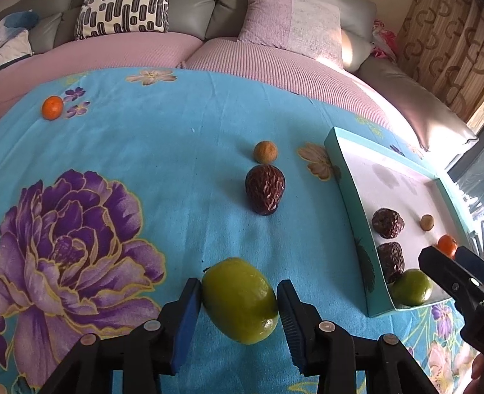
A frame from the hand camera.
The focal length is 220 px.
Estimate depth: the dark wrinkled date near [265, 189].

179 millimetres

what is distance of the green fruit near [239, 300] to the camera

98 millimetres

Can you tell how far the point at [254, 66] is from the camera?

453 millimetres

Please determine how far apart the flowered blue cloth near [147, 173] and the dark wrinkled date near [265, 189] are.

106 millimetres

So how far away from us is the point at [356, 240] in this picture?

191 millimetres

